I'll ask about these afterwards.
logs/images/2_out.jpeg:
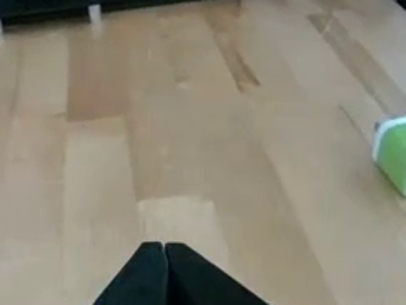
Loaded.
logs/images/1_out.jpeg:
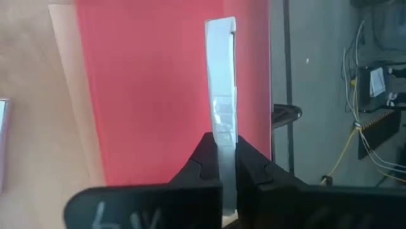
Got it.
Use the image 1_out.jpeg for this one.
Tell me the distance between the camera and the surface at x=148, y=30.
21.8 cm
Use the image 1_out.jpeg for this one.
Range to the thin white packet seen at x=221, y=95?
8.3 cm
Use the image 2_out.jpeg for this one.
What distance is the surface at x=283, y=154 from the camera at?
38.8 cm
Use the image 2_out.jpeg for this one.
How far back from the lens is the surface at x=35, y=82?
47.1 cm
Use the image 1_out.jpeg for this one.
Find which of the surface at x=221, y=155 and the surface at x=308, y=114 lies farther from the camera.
the surface at x=308, y=114
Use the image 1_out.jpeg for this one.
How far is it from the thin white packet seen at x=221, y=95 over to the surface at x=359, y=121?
309.9 cm
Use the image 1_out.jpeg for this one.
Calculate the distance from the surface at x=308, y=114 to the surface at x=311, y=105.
8.2 cm
